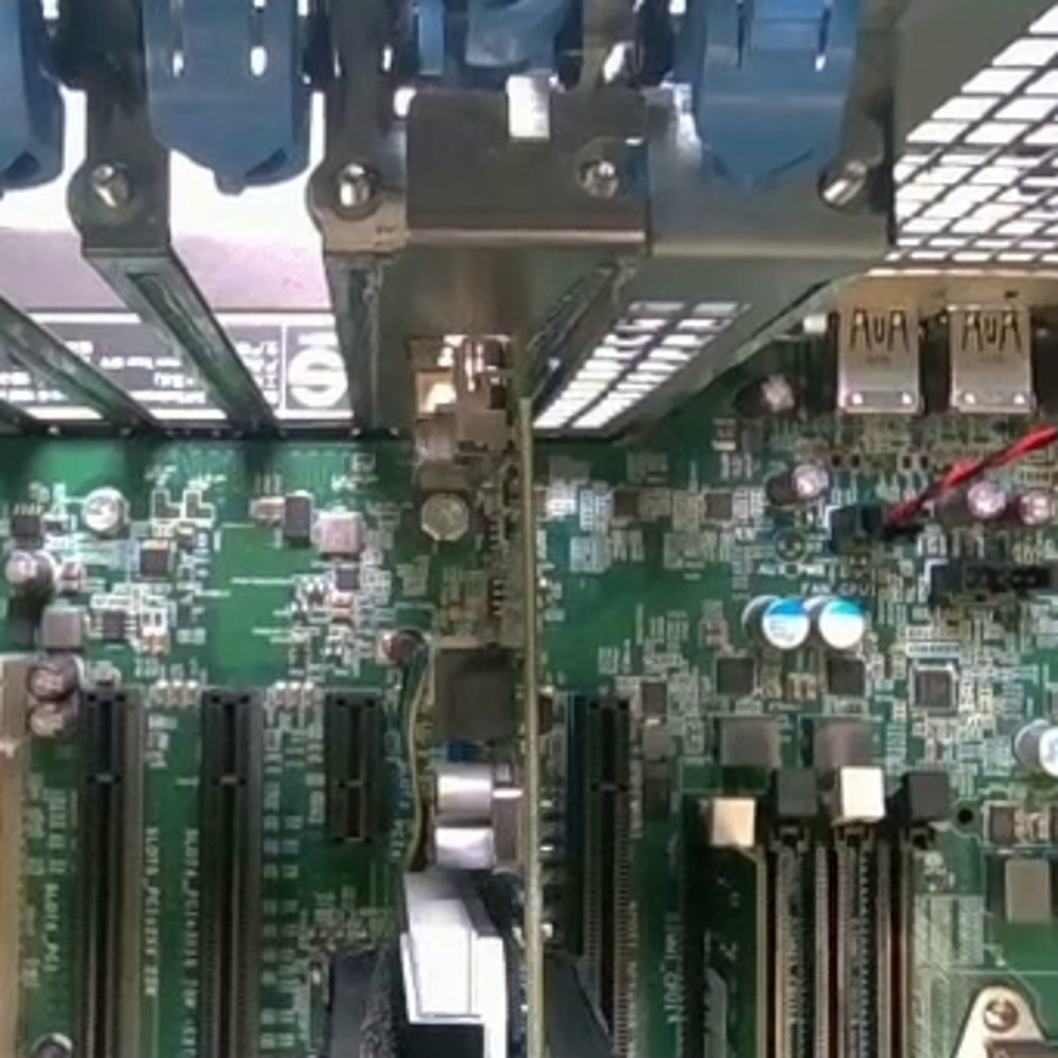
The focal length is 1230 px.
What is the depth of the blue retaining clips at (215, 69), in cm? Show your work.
Actual size: about 1.1 cm
Edge pixels: (147, 75), (298, 62)
Size in pixels = sqrt((298 - 147)^2 + (75 - 62)^2) = 152 px
Distance from the camera = focal length * actual size / size in pixels = 1230 * 1.1 / 152 = 8.9 cm
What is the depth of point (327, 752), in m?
0.21
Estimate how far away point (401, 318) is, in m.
0.13
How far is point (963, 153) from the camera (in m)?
0.13
